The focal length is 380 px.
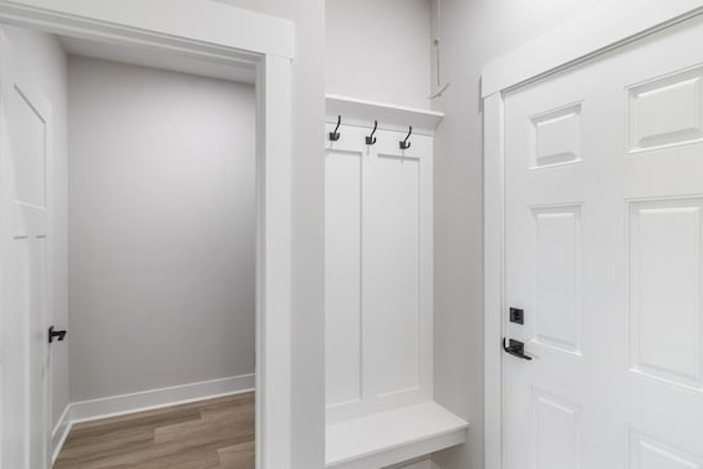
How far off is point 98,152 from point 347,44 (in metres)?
2.02

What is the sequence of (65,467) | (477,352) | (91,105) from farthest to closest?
(91,105) > (65,467) > (477,352)

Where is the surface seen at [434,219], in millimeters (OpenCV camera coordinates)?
(467, -84, 2149)

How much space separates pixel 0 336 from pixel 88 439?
194 centimetres

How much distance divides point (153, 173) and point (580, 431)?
9.99ft

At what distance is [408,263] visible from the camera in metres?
2.10

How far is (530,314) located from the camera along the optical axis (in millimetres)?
1622

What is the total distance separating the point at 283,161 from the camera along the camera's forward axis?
51.1 inches

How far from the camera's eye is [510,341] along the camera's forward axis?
1.70m

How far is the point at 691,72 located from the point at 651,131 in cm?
18

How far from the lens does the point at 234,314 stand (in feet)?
10.5

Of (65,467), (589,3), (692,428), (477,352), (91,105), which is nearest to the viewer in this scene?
(692,428)

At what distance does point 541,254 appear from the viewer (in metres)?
1.58

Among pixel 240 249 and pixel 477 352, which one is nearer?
pixel 477 352

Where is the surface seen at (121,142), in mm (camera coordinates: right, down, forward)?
(-1717, -686, 2801)

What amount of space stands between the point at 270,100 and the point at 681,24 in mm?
1282

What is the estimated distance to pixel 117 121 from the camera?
278 centimetres

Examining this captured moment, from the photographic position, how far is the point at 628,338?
4.27 ft

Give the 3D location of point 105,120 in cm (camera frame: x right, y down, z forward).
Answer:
(-180, -84, 275)

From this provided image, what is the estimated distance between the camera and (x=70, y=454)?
7.66ft

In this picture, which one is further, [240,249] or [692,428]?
[240,249]

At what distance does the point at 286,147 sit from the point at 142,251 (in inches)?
84.4

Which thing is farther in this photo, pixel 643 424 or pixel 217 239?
pixel 217 239
